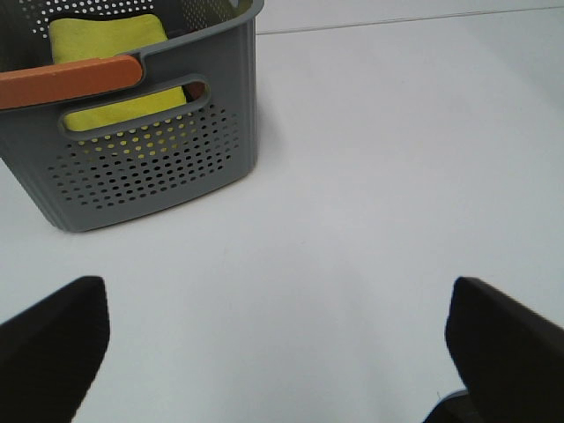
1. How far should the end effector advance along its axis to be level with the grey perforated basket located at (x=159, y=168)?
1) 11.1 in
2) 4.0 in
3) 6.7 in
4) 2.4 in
1
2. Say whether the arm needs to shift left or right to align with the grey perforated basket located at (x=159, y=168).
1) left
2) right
1
